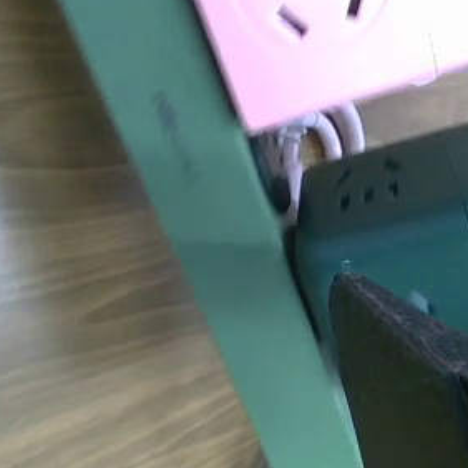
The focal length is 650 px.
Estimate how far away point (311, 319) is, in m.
0.176
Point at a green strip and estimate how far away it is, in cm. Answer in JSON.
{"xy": [148, 90], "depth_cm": 15.7}
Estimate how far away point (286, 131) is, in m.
0.252
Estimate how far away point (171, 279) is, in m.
0.254
